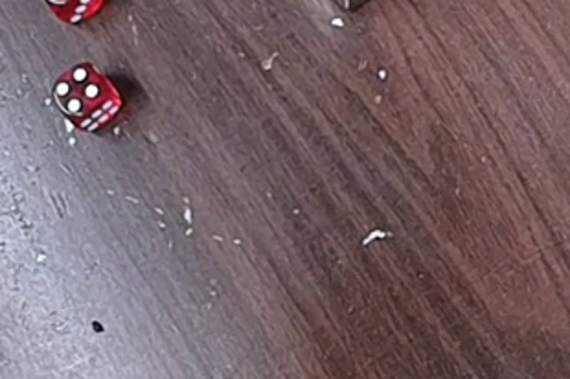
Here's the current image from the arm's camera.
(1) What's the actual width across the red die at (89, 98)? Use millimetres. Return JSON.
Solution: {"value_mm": 21}
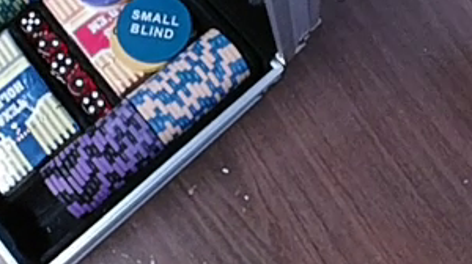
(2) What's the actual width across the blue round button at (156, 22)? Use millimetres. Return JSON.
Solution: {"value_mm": 47}
